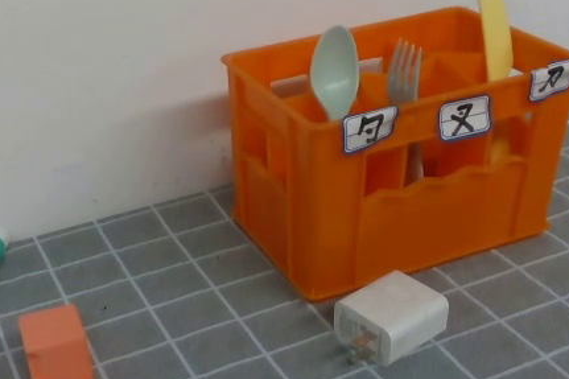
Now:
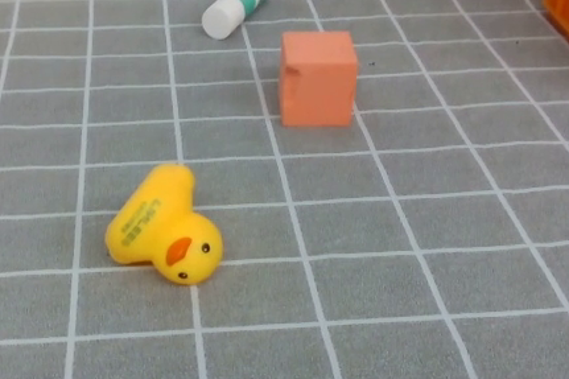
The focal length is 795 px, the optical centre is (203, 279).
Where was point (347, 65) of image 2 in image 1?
[77, 339]
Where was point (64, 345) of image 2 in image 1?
out of view
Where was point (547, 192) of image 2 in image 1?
out of view
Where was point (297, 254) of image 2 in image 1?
out of view
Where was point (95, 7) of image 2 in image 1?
out of view
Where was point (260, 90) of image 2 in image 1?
[11, 361]
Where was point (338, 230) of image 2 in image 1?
out of view
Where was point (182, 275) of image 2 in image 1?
out of view
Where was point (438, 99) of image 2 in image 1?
[163, 333]
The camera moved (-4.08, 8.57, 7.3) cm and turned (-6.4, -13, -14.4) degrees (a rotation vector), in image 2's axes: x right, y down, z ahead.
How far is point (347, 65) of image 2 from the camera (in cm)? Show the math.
Same point in image 1: (77, 339)
Lens distortion: small
With the camera's turn undone = (77, 339) rotated by (6.4, 13, 14.4) degrees = (257, 240)
Disparity in y = 240 - 65 = 175 px
Pixels from centre = 240 - 279 = -39 px
Depth = (focal length * move down - pixels from centre * move ahead) / disparity = (795 * 8.57 - (-39) * 7.3) / 175 = (6813.15 - (-284.7)) / 175 = 7097.85 / 175 = 40.6 cm
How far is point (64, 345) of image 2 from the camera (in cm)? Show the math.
Same point in image 1: out of view, so can't triangulate
Estimated depth ~ 30.7 cm
